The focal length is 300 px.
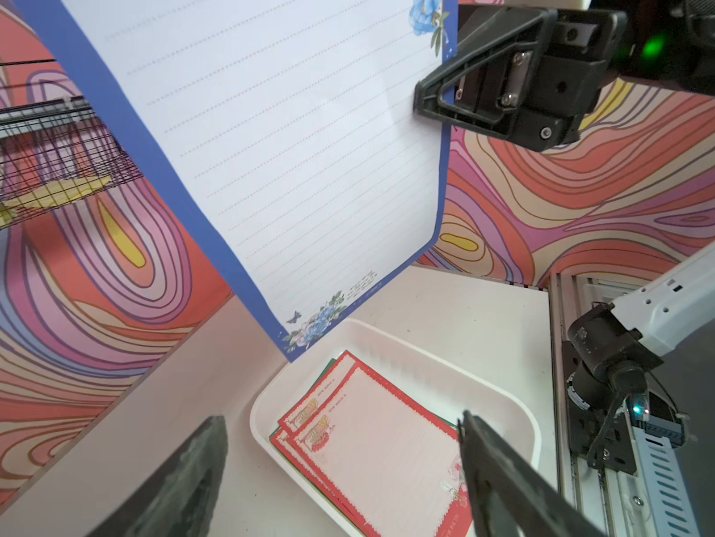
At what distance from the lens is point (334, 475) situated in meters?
0.424

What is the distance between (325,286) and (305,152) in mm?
88

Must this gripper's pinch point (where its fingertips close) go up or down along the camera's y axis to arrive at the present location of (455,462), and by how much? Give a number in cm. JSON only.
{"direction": "down", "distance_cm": 20.2}

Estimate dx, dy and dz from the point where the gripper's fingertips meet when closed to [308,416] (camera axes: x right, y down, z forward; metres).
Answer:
(-0.077, 0.178, 0.397)

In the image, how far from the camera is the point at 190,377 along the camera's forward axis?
0.581m

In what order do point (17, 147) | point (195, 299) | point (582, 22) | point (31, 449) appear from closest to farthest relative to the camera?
1. point (582, 22)
2. point (17, 147)
3. point (31, 449)
4. point (195, 299)

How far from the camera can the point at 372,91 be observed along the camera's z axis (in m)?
0.159

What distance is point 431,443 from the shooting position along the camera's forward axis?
0.448 metres

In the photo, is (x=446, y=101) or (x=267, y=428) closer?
(x=446, y=101)

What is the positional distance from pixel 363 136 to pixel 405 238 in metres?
0.096

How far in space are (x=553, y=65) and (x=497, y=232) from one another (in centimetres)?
58.1

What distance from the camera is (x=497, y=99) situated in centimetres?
20.0

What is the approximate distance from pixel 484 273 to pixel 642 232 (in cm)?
30.3

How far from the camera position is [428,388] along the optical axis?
505mm

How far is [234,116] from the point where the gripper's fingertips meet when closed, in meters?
0.124

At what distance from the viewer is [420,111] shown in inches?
7.03

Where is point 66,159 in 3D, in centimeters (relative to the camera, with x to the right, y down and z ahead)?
(-45.7, -16.0, 44.1)

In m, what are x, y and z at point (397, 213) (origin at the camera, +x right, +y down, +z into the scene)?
(0.028, -0.038, 0.220)

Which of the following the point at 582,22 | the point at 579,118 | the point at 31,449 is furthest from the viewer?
the point at 31,449

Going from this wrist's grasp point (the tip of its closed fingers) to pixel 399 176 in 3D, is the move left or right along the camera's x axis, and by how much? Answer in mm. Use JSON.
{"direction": "right", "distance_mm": 33}

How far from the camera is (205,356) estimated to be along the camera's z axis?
0.621m

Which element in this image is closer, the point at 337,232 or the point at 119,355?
the point at 337,232

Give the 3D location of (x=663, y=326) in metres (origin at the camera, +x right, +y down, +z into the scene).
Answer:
(0.357, 0.063, 0.371)

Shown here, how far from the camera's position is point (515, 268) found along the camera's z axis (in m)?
0.760

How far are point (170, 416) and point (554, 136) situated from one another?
64.9 centimetres

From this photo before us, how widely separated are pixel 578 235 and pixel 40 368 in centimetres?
103.1

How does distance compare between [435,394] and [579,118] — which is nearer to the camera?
[579,118]
